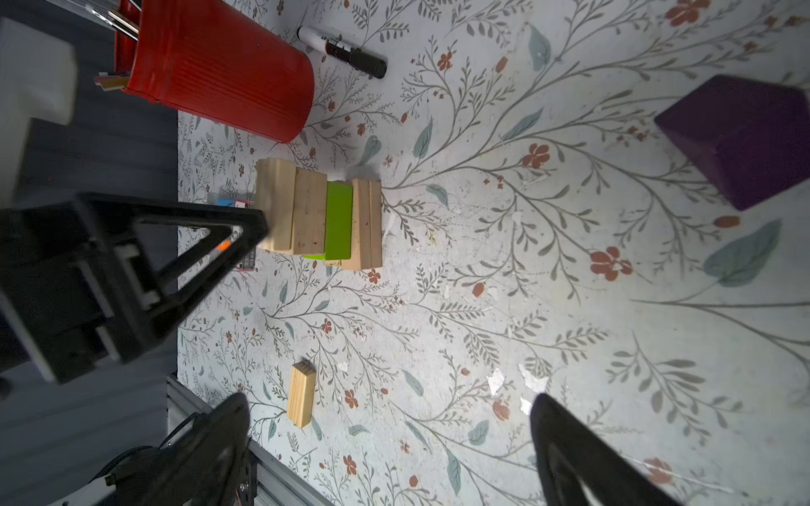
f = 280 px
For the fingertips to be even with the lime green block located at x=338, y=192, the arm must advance 17.1 cm.
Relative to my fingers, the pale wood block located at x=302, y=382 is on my left.
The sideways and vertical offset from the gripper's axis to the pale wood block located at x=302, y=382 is 9.6 cm to the left and 18.2 cm down.
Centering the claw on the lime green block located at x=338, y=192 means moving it 4.1 cm to the left and 1.8 cm up.
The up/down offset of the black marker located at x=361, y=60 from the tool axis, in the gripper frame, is 11.4 cm up.
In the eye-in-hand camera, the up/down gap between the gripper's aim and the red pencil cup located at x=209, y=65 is 10.9 cm up.
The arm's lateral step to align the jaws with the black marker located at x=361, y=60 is 2.4 cm to the left.
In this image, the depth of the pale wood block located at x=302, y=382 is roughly 31.8 cm.
